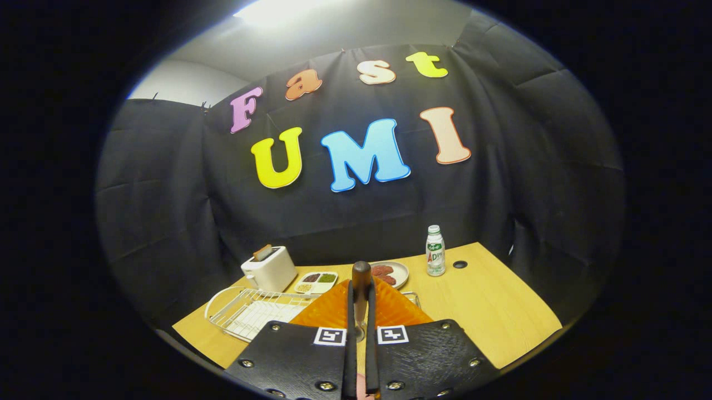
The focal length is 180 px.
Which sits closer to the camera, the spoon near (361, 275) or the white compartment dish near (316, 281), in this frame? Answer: The spoon.
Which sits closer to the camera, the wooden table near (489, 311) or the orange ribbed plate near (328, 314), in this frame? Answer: The orange ribbed plate.
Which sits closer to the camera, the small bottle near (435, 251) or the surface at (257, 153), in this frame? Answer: The small bottle near (435, 251).
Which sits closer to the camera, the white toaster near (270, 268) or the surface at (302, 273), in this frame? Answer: The white toaster near (270, 268).
